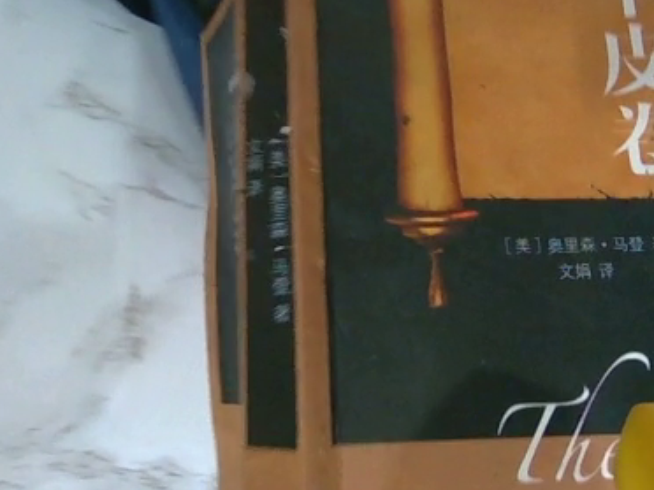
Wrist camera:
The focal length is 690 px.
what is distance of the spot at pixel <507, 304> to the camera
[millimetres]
128
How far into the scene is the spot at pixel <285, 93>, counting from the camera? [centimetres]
12.7
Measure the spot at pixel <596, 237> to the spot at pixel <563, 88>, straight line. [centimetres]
3.0
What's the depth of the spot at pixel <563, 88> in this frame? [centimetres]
13.7
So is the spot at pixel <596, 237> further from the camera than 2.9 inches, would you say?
Yes.
